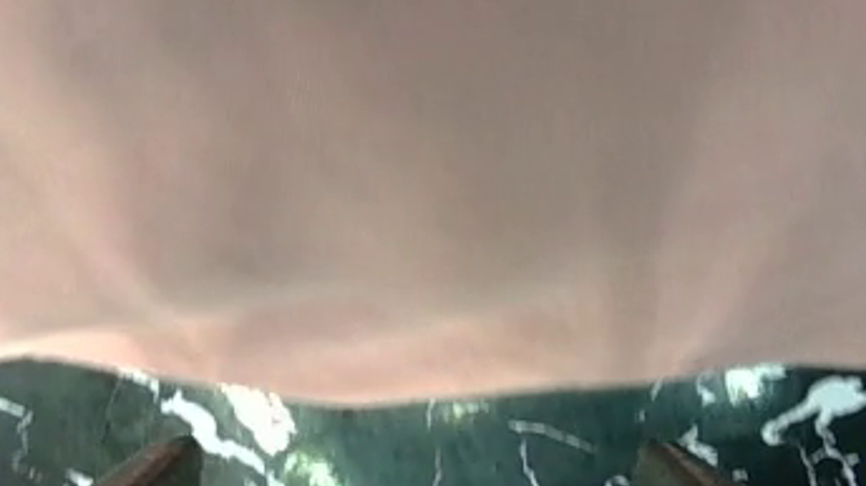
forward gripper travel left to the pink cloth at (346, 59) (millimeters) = 30
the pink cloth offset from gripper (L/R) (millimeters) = left 9
